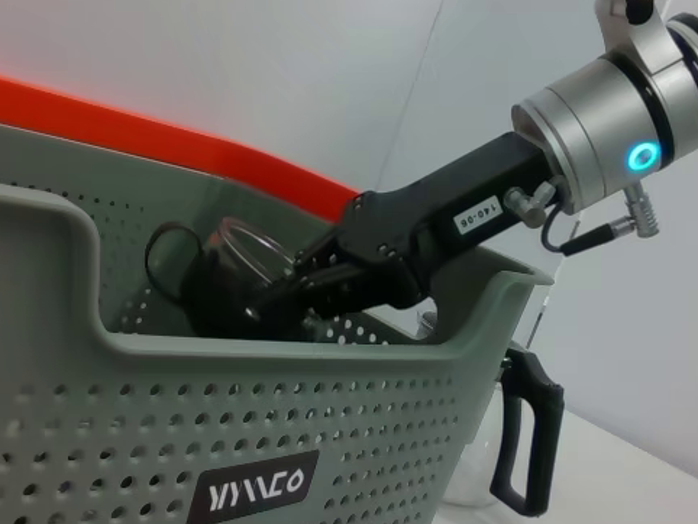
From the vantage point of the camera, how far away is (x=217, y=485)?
0.30 m

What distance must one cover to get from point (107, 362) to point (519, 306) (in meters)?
0.22

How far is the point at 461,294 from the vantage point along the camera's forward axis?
0.47 metres

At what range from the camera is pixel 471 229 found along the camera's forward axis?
1.353 feet

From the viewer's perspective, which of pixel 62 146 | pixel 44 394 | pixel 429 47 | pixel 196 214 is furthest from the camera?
pixel 429 47

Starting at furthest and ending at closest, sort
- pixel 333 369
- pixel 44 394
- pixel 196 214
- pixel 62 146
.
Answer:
1. pixel 196 214
2. pixel 62 146
3. pixel 333 369
4. pixel 44 394

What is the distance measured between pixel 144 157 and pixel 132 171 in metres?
0.01

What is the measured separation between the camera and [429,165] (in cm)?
77.4

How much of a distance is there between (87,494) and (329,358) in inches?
3.53

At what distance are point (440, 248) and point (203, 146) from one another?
20.3 cm

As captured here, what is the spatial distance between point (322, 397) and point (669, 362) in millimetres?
719

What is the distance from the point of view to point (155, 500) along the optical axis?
0.914ft

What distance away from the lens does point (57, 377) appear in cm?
23.7

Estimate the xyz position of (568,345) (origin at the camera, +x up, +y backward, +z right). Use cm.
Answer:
(-9.6, -101.4, 25.1)

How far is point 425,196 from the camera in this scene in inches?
16.47

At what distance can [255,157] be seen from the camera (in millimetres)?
566

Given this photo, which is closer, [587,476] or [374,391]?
[374,391]

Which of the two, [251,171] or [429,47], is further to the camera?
[429,47]

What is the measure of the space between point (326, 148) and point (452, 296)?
0.23 m

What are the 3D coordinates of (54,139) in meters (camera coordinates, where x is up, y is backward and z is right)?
(0.067, -0.483, -0.161)

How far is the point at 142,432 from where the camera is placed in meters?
0.27

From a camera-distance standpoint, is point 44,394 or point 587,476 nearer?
point 44,394

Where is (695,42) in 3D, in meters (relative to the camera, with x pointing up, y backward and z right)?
(0.095, -0.387, 0.149)
